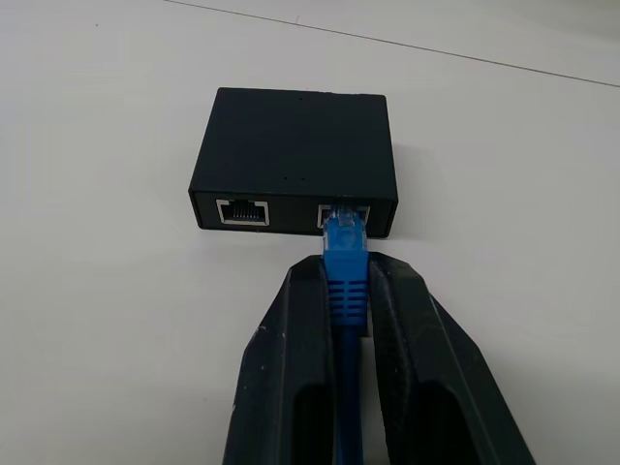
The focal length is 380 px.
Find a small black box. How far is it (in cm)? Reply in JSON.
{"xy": [290, 144], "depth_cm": 11.0}
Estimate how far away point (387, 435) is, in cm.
7.0
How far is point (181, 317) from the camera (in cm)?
9.9
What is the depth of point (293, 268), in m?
0.08
